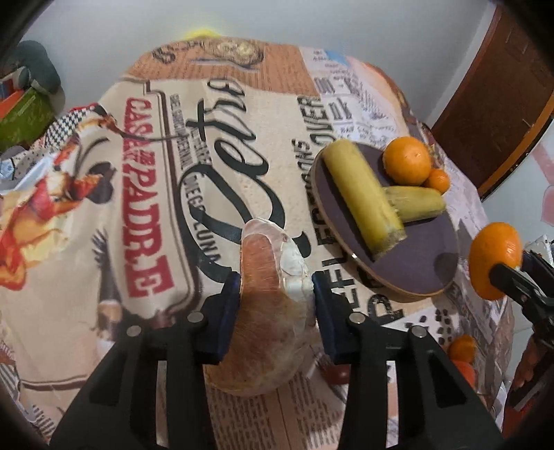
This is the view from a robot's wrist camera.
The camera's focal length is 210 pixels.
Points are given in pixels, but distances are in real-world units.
The estimated distance from the spot at <220, 381> to the spot at <341, 318> is 8 centimetres.
Between the spot at <427, 303> and the spot at <220, 381>, the one lying at greater depth is the spot at <427, 303>.
Of the spot at <127, 215> and the spot at <408, 68>, the more remote from the camera is the spot at <408, 68>.
The spot at <336, 78> and the spot at <127, 215> sit about 41 centimetres from each other.
Looking at the spot at <341, 318> and the spot at <263, 286>, the one further back is the spot at <263, 286>.
Seen from the camera, the spot at <336, 78> lies at a depth of 33 centimetres.
The vector from the spot at <427, 303> to the spot at <263, 286> has a length of 16 centimetres.
